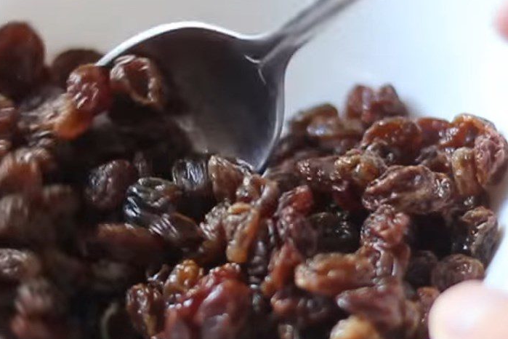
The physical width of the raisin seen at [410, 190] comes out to 0.9 centimeters.
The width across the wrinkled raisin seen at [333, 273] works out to 0.7 centimeters.
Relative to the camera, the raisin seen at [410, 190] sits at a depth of 24.6 centimeters.
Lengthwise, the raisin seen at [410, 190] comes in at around 1.6 centimeters.
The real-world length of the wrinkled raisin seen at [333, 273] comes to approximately 1.4 centimeters.
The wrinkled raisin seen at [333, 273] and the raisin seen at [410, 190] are 2.6 centimeters apart.
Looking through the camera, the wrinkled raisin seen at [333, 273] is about 23.1 centimeters away.
